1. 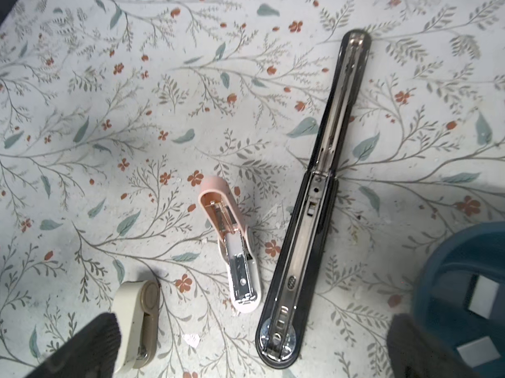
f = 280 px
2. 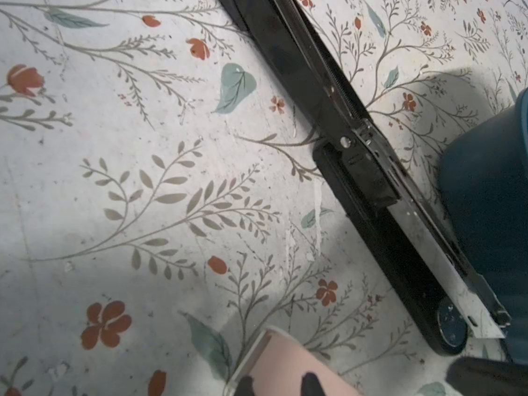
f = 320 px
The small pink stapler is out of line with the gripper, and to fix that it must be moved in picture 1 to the right.
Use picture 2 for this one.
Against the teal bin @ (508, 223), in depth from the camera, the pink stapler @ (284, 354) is closer.
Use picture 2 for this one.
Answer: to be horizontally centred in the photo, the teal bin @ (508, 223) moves left.
